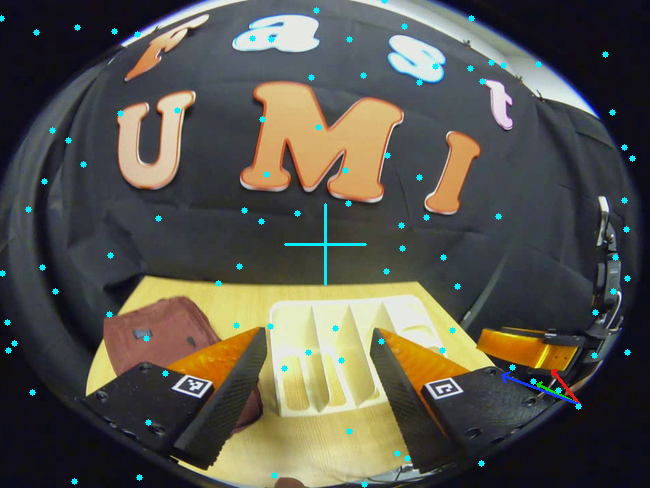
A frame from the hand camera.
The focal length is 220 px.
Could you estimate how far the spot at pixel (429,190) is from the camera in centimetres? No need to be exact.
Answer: Around 53 cm.
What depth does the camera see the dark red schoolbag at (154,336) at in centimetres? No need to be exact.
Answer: Around 33 cm.
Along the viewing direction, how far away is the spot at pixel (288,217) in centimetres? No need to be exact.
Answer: Around 54 cm.
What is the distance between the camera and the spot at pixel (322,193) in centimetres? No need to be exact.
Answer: Around 52 cm.
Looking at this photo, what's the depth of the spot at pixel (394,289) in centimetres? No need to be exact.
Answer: Around 72 cm.
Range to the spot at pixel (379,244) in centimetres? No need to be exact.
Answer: Around 64 cm.
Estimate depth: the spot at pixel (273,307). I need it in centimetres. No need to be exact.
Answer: Around 39 cm.
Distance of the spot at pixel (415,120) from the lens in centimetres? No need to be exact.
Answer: Around 42 cm.
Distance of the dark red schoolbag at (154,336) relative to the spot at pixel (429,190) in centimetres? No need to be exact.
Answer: Around 80 cm.
